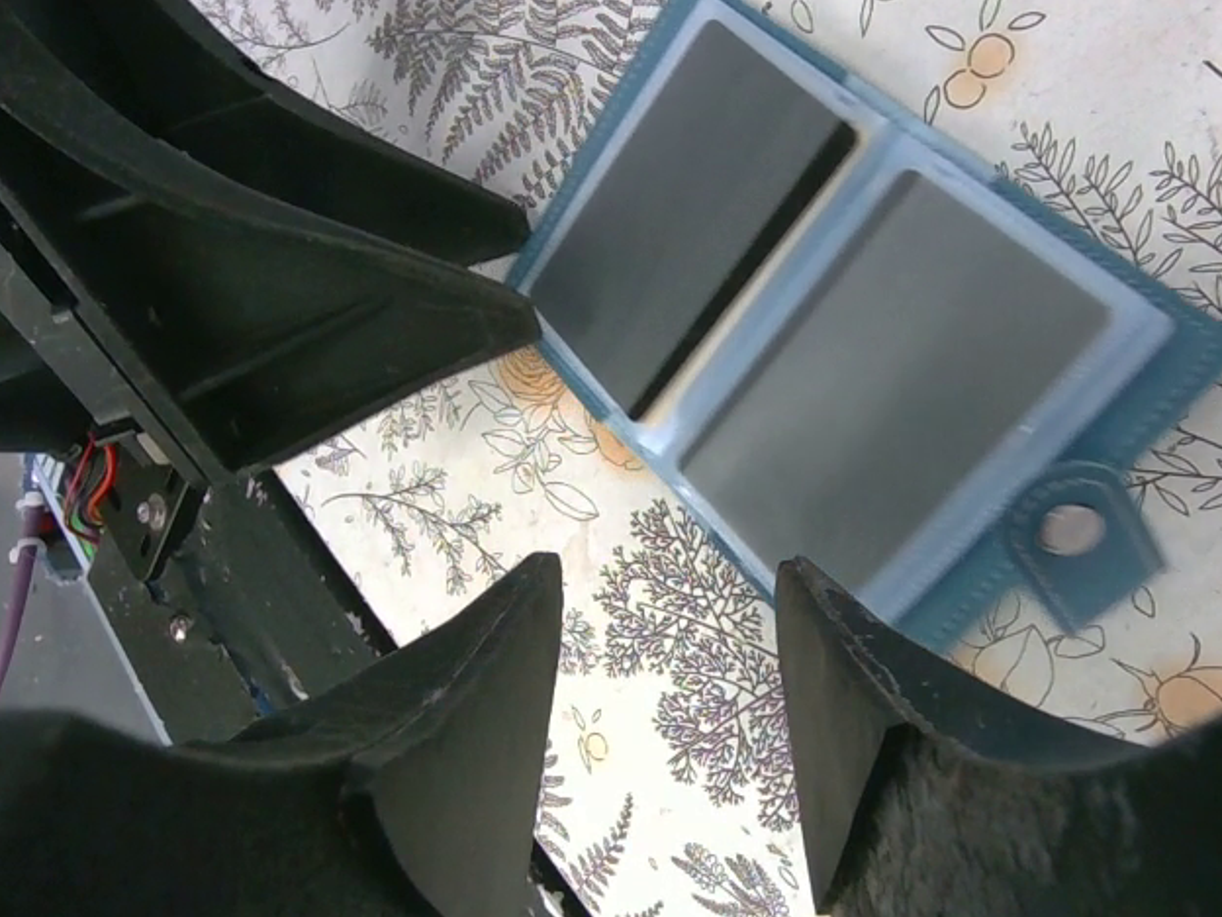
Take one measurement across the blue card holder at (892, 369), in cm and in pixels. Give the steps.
True span ~ 17.2 cm
Edges: (570, 171), (1157, 569)
Apparent span = sqrt((1157 - 570)**2 + (569 - 171)**2) = 709 px
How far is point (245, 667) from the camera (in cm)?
32.3
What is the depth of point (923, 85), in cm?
18.6
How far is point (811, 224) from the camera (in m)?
0.190
